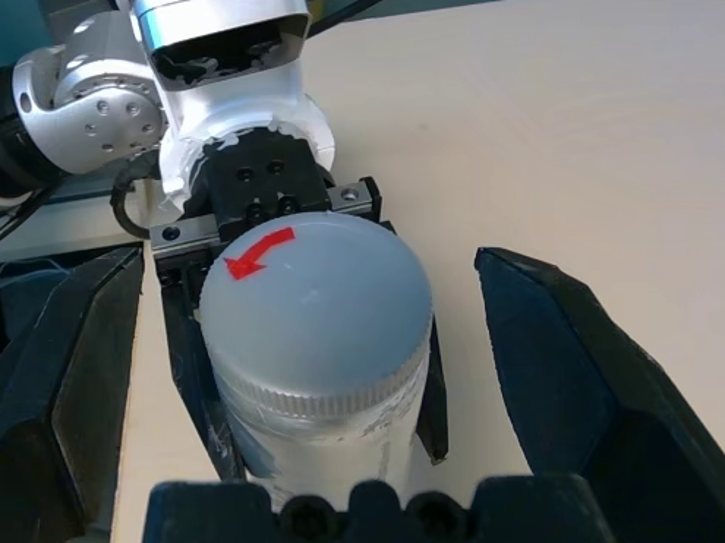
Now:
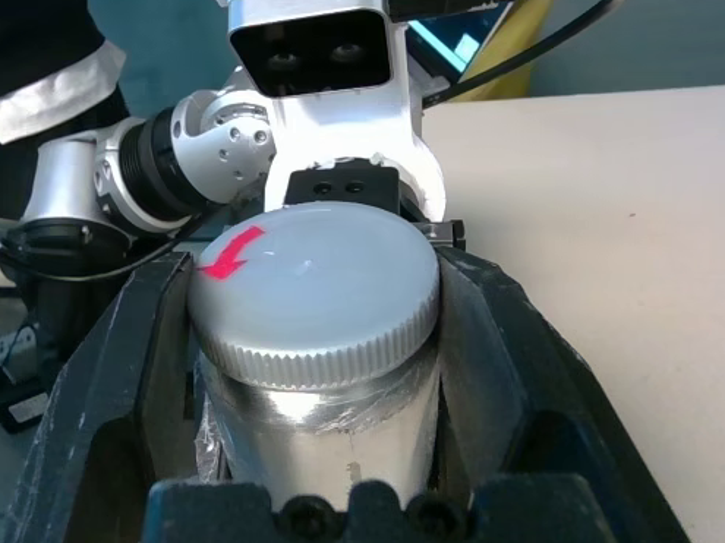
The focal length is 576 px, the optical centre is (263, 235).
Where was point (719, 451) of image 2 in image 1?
hidden
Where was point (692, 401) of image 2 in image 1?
hidden
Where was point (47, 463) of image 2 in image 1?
on the gripper
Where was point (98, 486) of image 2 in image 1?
on the gripper
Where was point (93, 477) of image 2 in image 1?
on the gripper
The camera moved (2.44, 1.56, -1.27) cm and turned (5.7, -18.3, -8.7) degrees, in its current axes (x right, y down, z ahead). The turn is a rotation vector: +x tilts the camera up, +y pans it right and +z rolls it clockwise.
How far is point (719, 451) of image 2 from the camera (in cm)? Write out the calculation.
Match in image 1: hidden, so can't triangulate
Depth by eye: about 27.6 cm
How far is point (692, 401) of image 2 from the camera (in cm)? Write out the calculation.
Match in image 1: hidden, so can't triangulate
Depth by eye: about 29.9 cm
